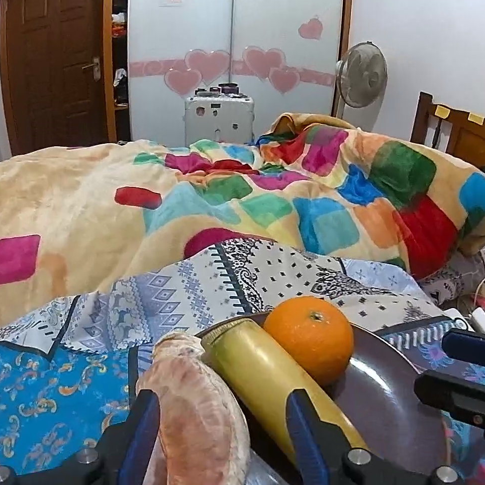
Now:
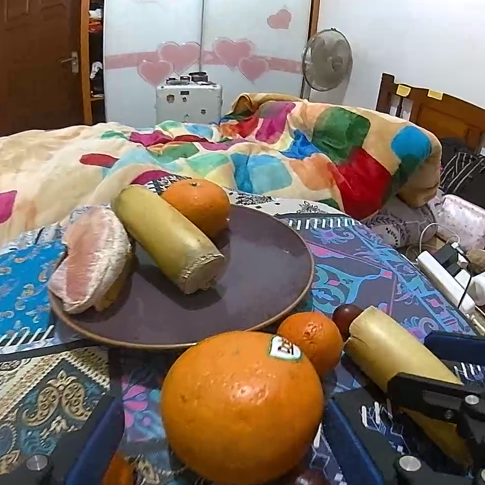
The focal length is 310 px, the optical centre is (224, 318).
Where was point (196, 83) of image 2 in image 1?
[227, 95]
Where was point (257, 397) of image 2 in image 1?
out of view
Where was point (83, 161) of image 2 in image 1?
[118, 198]
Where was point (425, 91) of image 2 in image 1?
[466, 114]
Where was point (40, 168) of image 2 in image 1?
[65, 204]
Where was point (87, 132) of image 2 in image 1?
[117, 153]
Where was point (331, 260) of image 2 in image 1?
hidden
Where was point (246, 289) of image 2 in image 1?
hidden
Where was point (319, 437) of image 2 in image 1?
out of view
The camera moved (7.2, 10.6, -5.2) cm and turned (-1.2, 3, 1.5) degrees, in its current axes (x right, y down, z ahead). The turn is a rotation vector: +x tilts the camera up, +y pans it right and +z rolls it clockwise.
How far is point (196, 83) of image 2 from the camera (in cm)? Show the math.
Match in image 1: (227, 95)
Lens distortion: too large to triangulate
Estimated depth ~ 134.0 cm
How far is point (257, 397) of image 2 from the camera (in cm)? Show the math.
Match in image 1: out of view, so can't triangulate
Estimated depth ~ 9.8 cm
